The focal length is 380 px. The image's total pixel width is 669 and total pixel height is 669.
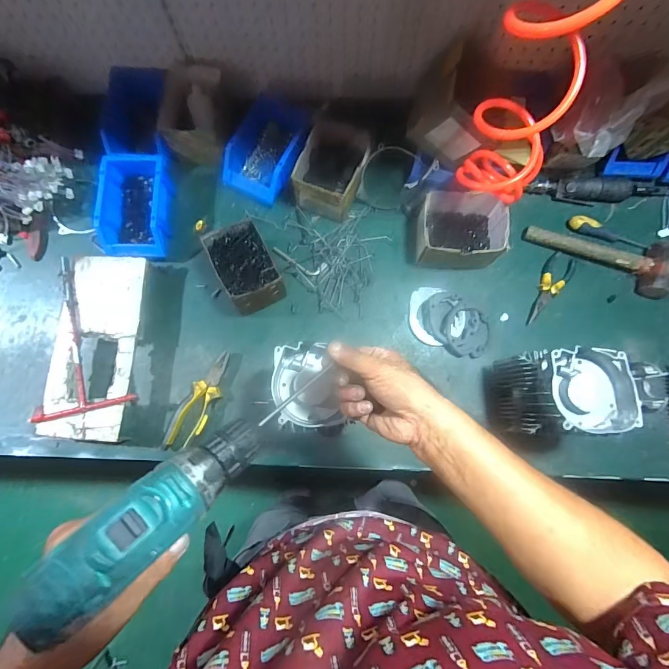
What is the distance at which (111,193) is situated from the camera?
0.73 meters

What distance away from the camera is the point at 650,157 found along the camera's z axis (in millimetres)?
719

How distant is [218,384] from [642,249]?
865 mm

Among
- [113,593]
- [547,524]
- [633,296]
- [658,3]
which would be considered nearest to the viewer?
[113,593]

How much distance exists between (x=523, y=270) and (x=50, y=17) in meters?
0.95

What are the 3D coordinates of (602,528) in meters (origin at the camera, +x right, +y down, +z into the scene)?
(0.222, 0.161, 0.316)

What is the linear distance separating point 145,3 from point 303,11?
0.836ft

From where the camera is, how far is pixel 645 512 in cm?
151.5

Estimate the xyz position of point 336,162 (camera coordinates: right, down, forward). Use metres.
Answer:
(0.003, -0.335, 0.744)

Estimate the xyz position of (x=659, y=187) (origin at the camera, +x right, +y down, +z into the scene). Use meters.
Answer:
(0.639, -0.290, 0.750)

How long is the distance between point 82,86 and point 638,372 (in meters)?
1.12

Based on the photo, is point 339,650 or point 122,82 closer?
point 339,650

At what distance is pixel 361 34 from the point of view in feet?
2.19

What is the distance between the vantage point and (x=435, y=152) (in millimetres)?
701

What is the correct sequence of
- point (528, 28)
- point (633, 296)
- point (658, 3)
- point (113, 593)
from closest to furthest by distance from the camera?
1. point (113, 593)
2. point (528, 28)
3. point (658, 3)
4. point (633, 296)

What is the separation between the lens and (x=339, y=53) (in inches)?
27.72

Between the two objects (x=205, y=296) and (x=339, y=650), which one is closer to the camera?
(x=339, y=650)

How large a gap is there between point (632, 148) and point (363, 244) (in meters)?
0.52

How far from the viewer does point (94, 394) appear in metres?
0.73

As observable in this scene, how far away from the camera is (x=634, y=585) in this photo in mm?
293

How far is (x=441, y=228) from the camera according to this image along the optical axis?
2.436 feet

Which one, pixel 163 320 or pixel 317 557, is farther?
pixel 163 320

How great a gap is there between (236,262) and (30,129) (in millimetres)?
487
